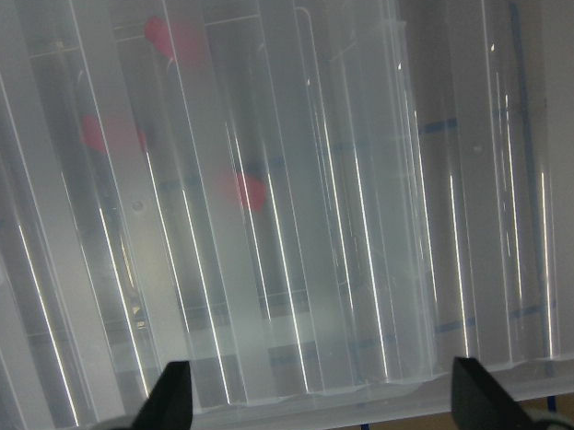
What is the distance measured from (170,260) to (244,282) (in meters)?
0.059

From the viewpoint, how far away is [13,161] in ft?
1.011

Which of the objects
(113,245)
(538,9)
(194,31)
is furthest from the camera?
(538,9)

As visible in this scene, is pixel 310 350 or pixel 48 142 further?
pixel 310 350

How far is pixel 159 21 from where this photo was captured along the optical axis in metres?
0.292

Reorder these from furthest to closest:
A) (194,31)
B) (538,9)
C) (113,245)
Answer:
(538,9), (113,245), (194,31)

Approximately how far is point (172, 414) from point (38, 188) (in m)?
0.254

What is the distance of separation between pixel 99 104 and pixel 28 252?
126mm

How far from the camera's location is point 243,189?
0.318m

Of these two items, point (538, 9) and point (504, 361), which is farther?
point (538, 9)

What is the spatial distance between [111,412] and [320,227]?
22.9 centimetres

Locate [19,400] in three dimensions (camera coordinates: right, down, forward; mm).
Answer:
(-217, 151, 346)

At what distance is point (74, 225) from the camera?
0.319m

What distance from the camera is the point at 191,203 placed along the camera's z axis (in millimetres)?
318

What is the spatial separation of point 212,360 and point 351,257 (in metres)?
0.139

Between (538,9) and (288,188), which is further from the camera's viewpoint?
(538,9)

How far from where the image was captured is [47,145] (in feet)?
1.006

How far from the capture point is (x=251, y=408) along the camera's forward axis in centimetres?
34.9

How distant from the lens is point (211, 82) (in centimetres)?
30.1

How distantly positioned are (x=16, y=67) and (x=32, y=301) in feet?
0.569

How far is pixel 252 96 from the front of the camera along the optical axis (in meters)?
0.305

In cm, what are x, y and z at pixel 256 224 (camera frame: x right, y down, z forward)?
(-2.3, 0.7, 32.3)

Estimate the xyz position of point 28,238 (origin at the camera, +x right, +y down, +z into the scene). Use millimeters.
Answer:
(-194, 17, 320)
